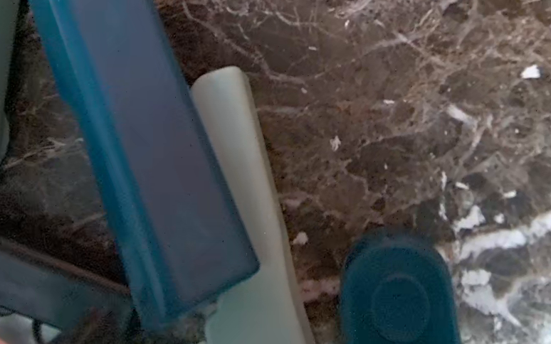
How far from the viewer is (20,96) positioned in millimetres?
181

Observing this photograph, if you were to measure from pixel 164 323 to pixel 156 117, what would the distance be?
0.05 metres

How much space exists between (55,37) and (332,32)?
0.275ft

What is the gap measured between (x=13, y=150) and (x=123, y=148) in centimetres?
7.4

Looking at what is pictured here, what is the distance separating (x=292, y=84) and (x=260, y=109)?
13 mm

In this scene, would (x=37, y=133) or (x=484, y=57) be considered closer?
(x=484, y=57)

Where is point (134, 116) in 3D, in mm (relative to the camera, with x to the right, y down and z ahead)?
(-36, -15, 130)

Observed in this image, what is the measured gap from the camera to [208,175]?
133 millimetres

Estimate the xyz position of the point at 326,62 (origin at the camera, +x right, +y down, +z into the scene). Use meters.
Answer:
(0.018, -0.036, 0.163)

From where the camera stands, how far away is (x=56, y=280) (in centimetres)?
15.7

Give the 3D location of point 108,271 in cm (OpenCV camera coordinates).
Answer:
(-5.3, 2.8, 17.6)

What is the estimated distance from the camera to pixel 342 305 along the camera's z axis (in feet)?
0.46

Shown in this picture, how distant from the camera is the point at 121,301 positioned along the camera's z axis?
15.6 centimetres

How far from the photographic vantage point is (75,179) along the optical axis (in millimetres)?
178

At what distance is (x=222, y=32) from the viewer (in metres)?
0.17

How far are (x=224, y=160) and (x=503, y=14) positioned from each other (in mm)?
105

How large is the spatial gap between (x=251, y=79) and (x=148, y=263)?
2.70 inches

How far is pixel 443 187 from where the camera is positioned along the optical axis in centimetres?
15.8

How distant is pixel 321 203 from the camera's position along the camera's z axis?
0.17 meters
